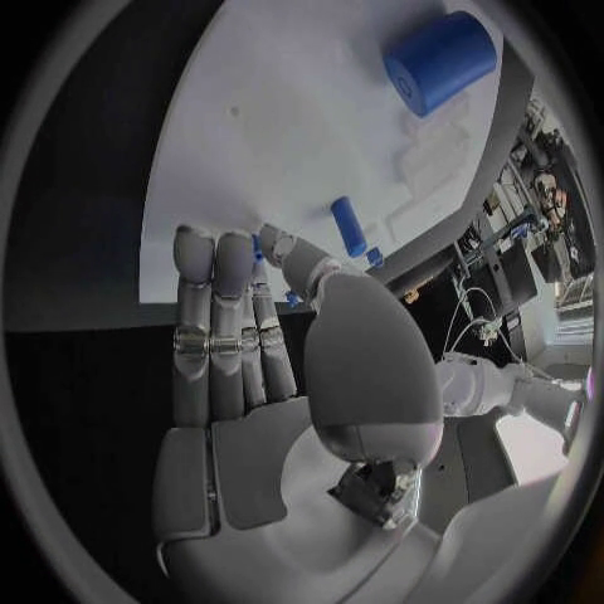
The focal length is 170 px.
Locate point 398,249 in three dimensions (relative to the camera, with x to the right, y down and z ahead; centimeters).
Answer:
(23.1, -9.4, 33.6)

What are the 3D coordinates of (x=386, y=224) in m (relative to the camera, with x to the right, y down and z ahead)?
(0.123, -0.083, 0.201)

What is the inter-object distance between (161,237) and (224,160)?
0.064 metres

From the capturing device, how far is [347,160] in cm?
10.0

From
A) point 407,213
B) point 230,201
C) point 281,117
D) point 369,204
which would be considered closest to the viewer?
point 281,117

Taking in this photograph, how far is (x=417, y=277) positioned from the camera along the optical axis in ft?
3.748

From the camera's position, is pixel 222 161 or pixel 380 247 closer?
pixel 222 161

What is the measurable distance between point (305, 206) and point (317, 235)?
0.157ft

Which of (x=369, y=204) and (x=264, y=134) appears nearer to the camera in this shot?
(x=264, y=134)

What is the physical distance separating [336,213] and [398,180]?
78 millimetres

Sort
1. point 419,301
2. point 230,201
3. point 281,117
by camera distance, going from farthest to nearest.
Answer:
1. point 419,301
2. point 230,201
3. point 281,117

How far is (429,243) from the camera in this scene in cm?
38.0

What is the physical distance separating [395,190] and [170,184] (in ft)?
0.630

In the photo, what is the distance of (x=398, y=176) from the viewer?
4.99 inches

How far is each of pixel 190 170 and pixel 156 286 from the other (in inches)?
4.65

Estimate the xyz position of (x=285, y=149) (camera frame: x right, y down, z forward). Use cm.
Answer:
(-0.7, -6.8, 7.9)

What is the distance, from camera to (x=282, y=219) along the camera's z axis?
0.131 m

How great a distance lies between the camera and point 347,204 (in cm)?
12.0

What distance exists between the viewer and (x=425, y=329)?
91.39 inches

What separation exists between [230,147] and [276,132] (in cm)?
2.4

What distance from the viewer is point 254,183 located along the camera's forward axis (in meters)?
0.091

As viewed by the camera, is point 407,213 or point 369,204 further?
point 407,213

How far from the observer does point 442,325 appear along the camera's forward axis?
2.112 metres
